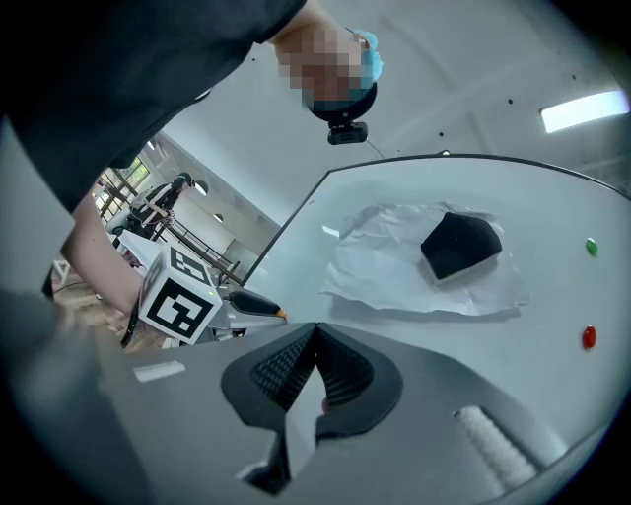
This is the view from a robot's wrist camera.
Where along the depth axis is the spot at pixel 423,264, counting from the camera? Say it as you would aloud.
Nineteen centimetres
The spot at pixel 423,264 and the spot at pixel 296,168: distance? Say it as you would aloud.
Three hundred twenty-one centimetres
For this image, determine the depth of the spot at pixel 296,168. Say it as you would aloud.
Two hundred eighty-four centimetres
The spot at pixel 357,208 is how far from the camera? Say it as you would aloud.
Thirty-five centimetres
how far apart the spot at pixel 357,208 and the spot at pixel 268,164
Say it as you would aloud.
Three hundred fifteen centimetres
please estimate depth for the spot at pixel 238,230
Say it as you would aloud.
Four hundred ninety centimetres
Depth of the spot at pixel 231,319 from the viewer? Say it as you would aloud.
Sixteen centimetres
